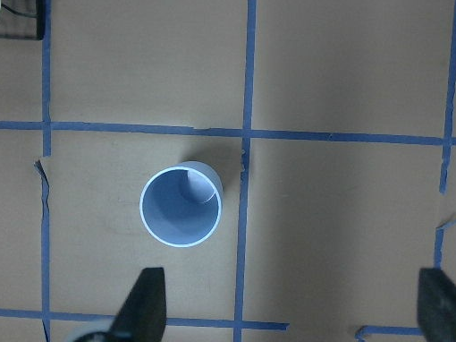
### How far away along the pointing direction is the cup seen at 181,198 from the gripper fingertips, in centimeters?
about 33.2 centimeters

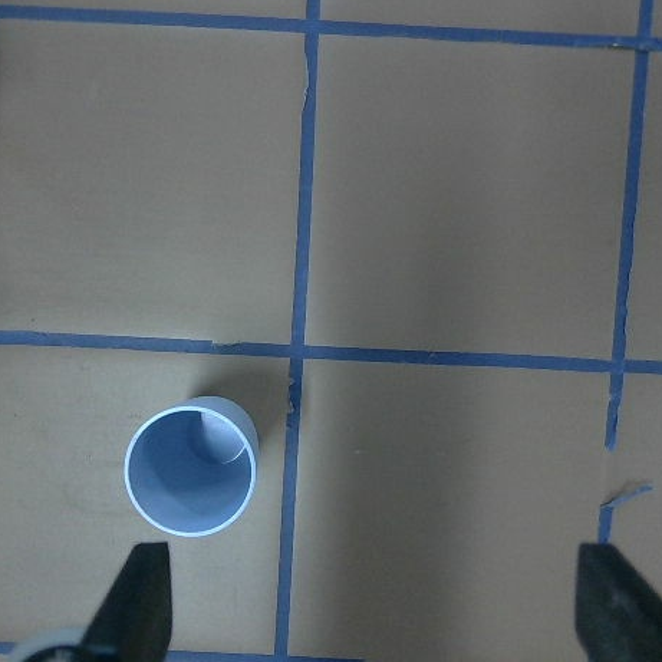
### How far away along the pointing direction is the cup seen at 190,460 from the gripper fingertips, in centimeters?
about 32.4 centimeters

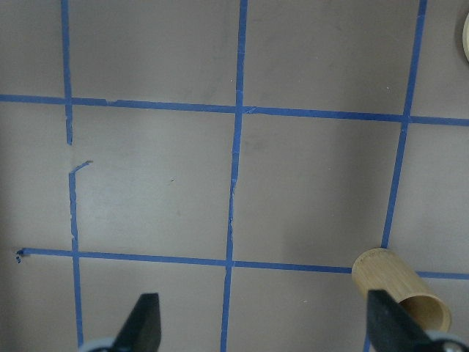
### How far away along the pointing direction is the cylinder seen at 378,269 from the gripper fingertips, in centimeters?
about 30.5 centimeters

